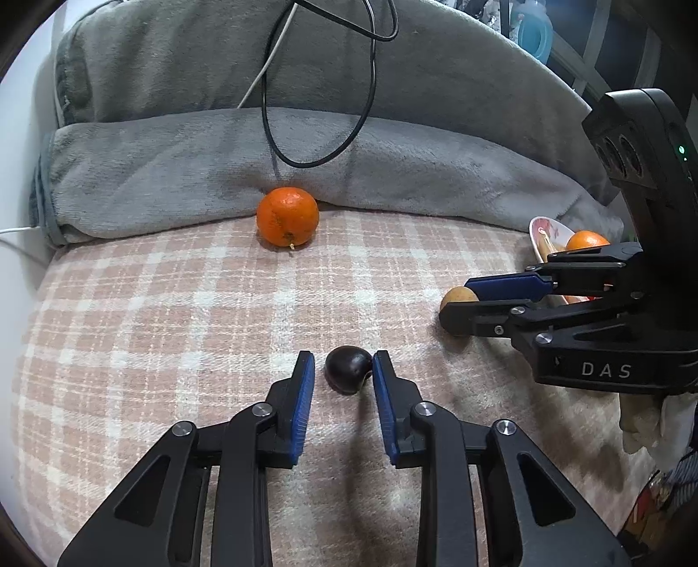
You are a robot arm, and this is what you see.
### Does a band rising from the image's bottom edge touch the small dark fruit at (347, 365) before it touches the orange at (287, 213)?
yes

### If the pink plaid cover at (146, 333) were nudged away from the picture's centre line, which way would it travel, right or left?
left

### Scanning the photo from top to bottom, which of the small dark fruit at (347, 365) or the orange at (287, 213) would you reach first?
the orange

